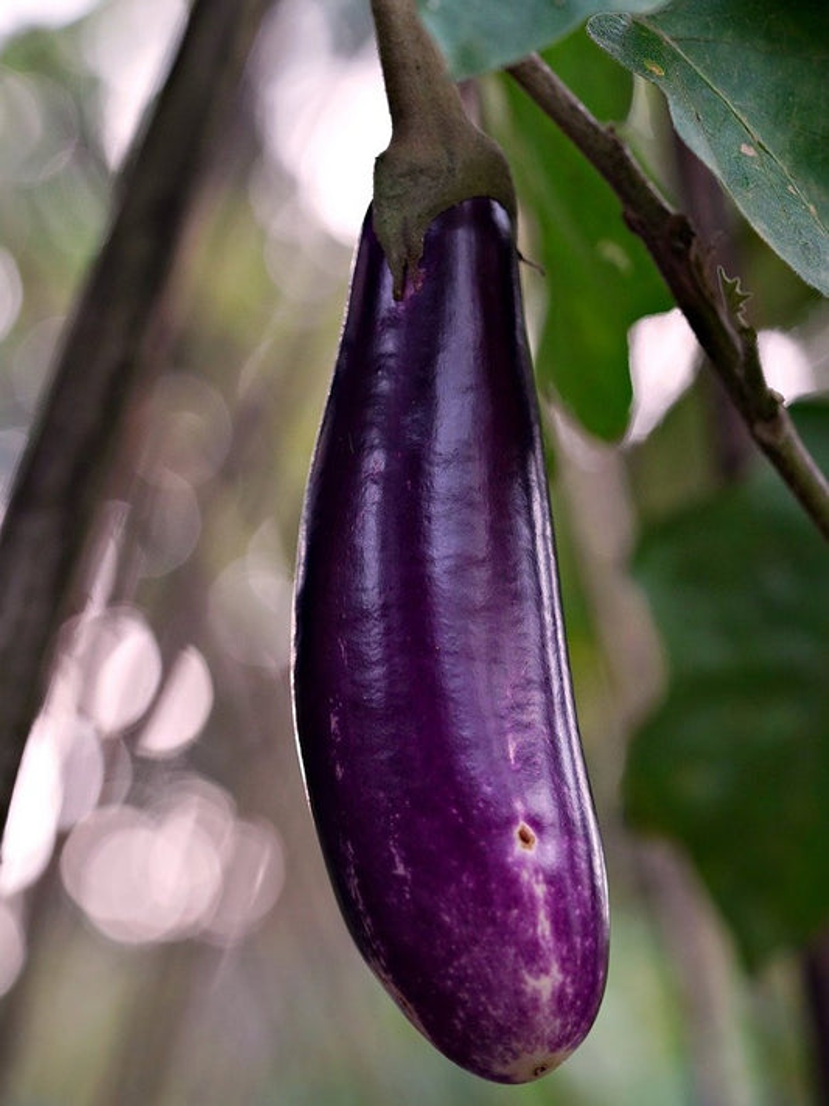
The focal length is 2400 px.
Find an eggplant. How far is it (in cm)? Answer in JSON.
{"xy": [448, 665], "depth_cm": 50.5}
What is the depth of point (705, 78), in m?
0.537
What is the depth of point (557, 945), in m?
0.495
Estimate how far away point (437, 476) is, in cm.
52.1
